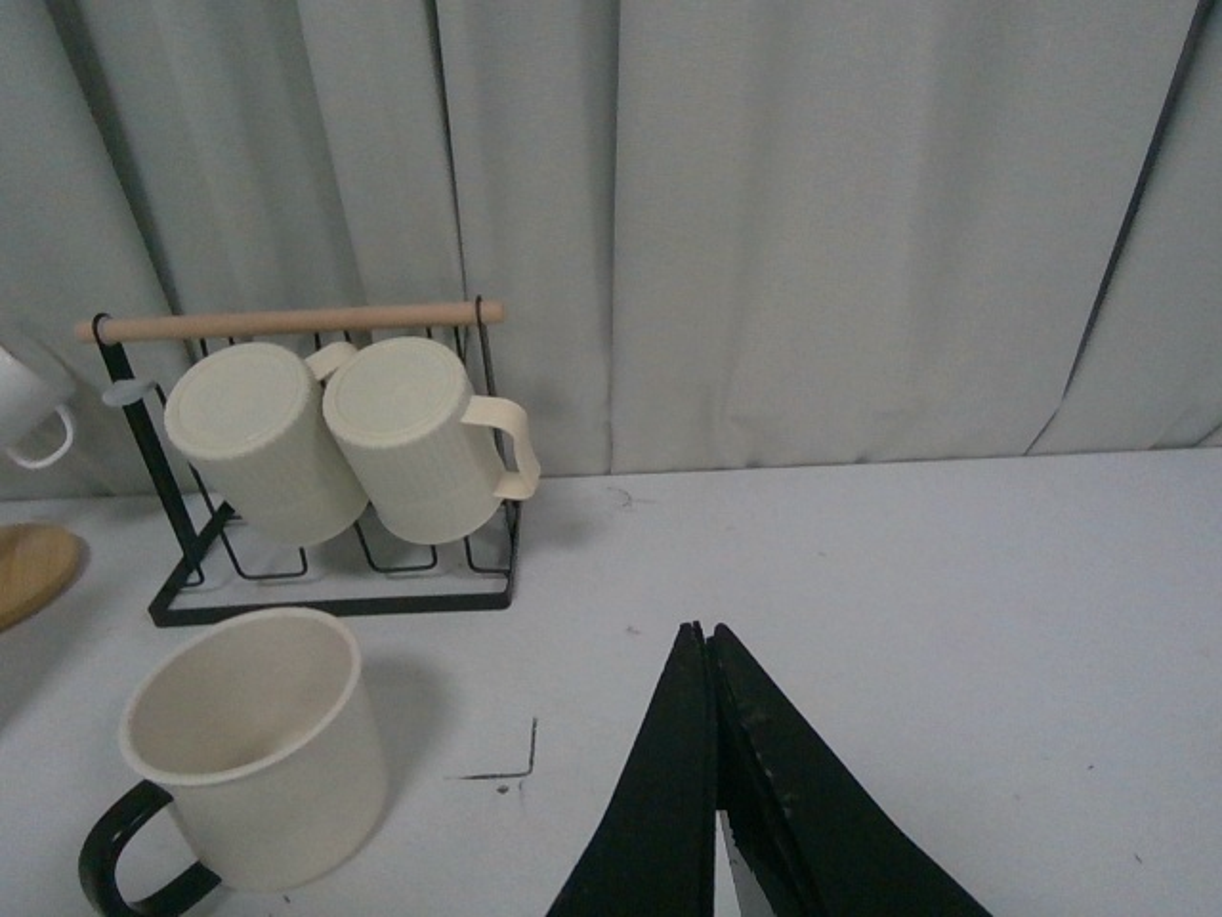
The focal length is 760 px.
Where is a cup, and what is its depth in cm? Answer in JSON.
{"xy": [405, 415], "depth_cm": 37.5}
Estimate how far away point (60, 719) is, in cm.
41.2
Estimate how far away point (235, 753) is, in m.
0.350
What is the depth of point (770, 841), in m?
0.071
